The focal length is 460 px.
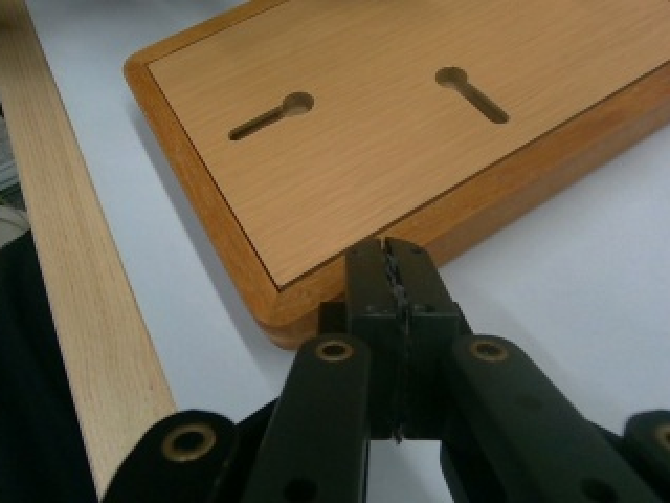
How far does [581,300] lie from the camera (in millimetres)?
121

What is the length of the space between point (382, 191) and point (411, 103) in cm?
3.3

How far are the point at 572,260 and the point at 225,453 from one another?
0.110m

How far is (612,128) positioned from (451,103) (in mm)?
44

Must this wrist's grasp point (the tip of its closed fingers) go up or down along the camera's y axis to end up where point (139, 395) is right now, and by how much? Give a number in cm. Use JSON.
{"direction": "down", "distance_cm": 3.8}

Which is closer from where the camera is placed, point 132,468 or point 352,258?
point 132,468

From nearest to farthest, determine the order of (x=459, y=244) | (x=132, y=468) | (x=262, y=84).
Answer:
(x=132, y=468), (x=459, y=244), (x=262, y=84)

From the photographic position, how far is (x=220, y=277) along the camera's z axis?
0.138m

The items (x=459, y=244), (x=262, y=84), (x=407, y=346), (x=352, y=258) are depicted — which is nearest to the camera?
(x=407, y=346)

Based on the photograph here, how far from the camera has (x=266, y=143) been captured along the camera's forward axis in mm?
133

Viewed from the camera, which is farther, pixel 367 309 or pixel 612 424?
pixel 612 424

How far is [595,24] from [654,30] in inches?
0.67

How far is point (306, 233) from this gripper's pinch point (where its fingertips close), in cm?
2.2

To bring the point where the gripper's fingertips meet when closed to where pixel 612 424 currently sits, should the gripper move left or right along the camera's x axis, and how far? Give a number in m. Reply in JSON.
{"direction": "right", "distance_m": 0.055}

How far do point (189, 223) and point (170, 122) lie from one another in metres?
0.032

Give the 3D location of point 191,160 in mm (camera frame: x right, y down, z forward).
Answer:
(-42, -27, 133)

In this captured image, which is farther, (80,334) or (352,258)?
(80,334)

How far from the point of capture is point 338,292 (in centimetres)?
10.3

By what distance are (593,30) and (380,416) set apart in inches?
5.44

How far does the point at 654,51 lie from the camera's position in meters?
0.133

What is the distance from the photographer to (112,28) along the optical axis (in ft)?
0.672

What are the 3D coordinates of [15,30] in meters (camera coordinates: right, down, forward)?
(-0.166, -0.115, 0.238)

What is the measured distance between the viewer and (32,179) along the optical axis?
7.62 inches

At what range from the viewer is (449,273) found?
129mm

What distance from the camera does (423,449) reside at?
10.8 centimetres

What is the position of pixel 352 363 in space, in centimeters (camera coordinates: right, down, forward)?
(0.3, 1.6, 6.5)

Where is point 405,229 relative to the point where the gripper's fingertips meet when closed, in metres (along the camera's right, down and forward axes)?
(0.006, -0.012, 0.001)
